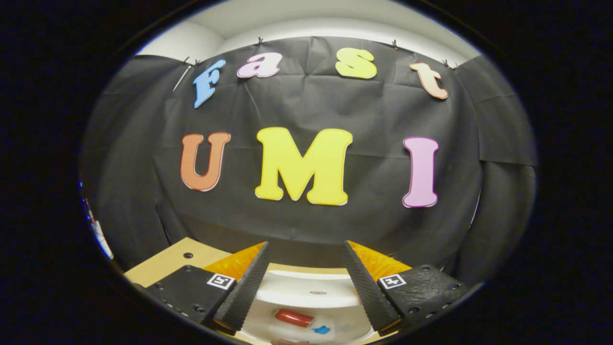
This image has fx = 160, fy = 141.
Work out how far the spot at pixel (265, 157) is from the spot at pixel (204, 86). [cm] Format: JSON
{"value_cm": 64.8}
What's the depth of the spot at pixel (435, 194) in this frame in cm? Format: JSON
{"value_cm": 44.4}
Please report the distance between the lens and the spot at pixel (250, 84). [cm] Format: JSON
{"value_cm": 53.7}
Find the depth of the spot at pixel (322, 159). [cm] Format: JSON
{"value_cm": 52.7}
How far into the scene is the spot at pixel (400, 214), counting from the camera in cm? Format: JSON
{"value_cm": 49.7}
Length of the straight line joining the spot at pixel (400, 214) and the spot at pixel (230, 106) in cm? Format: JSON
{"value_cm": 88.1}
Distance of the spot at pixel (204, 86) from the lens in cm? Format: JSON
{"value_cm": 55.6}
